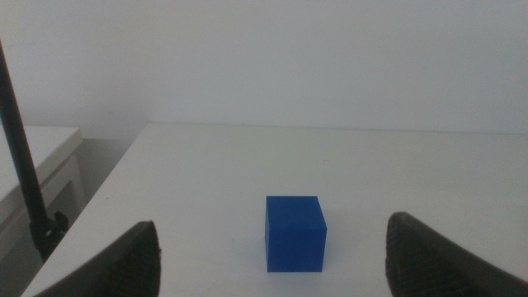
Looking down the gripper's axis, how far ahead of the tips is the thin black pole located at (x=20, y=157) (millimetres)? Roughly is fine. Format: JSON
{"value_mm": 308}
Relative to my fingertips, how far to the side is the thin black pole located at (x=20, y=157) (millimetres)? Roughly is fine. Format: JSON Use signs: + is left.
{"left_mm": 289}
